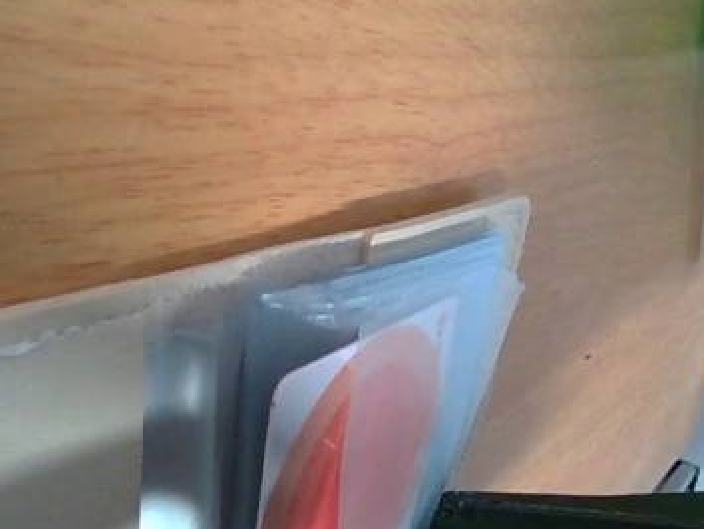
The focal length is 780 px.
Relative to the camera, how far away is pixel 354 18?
0.369 ft

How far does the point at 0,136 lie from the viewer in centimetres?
7.0

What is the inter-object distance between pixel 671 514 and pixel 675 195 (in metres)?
0.175

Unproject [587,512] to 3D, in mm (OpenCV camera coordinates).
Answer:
(47, 50, 158)

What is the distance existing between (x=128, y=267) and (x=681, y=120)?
0.244 m

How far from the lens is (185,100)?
0.089 m

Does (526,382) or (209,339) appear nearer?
(209,339)

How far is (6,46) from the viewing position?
2.71 inches

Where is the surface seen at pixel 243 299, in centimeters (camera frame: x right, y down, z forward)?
(-1.4, 0.5, 9.9)

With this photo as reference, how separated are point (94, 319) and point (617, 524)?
11.9 centimetres

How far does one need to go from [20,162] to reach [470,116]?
0.095 meters

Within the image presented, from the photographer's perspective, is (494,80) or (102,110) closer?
(102,110)

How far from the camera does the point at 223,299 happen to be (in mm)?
96

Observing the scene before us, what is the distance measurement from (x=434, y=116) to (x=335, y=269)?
0.039m

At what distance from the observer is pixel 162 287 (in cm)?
9.0

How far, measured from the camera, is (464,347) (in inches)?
5.56

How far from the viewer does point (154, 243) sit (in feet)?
0.292

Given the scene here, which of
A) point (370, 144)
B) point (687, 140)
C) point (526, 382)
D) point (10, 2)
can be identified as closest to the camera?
point (10, 2)

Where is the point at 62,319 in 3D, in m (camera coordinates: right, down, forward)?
(-0.030, 0.006, 0.078)

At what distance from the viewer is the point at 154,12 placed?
0.082m

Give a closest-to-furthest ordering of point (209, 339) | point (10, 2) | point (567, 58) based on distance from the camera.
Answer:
point (10, 2)
point (209, 339)
point (567, 58)

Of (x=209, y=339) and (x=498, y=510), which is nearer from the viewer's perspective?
(x=209, y=339)
